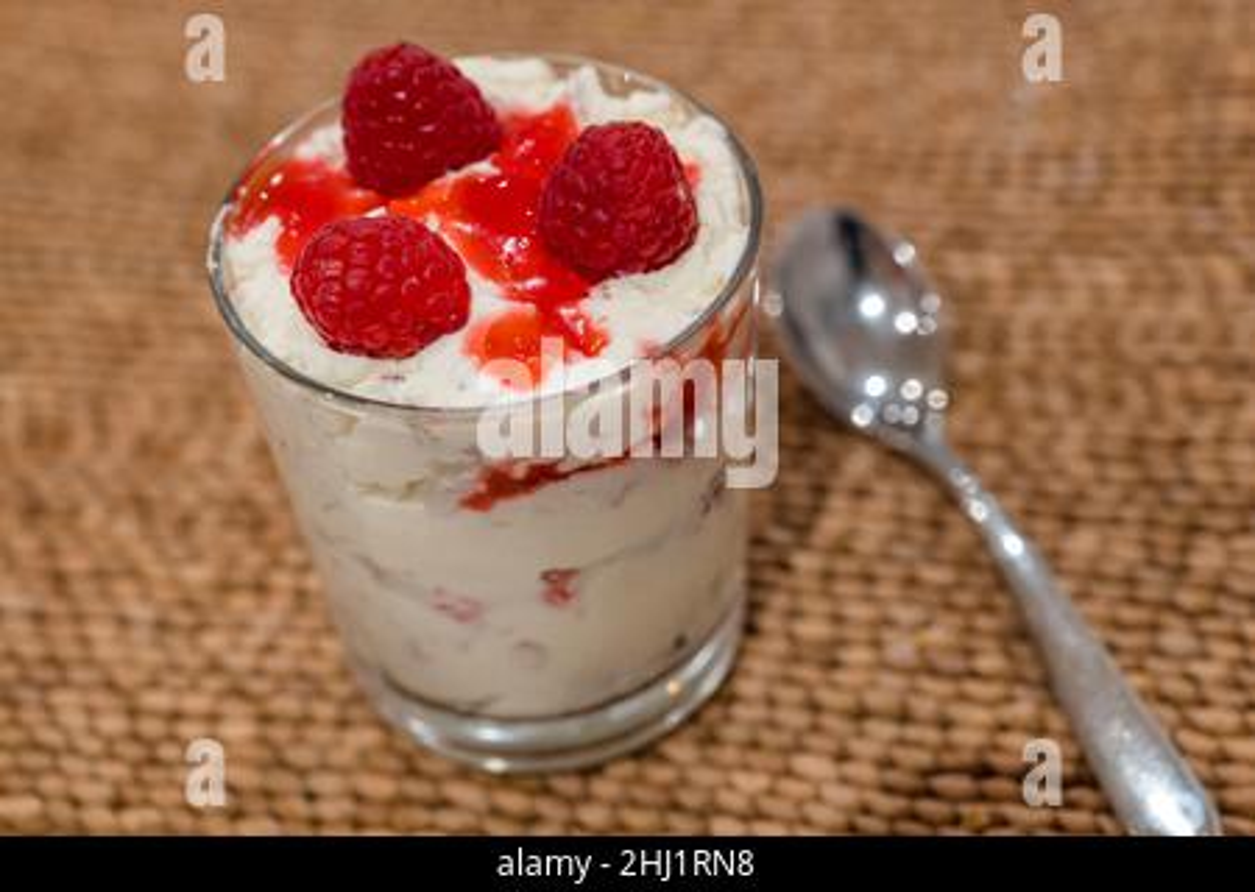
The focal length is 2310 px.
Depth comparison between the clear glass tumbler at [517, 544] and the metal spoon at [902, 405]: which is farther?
The metal spoon
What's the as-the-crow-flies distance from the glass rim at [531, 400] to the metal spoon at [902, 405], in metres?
0.112 m
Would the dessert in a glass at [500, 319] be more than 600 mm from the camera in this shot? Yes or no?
No
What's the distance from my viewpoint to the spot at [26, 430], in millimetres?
387 mm
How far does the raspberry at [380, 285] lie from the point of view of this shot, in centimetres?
28.0 cm
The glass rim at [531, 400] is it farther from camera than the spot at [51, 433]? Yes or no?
No
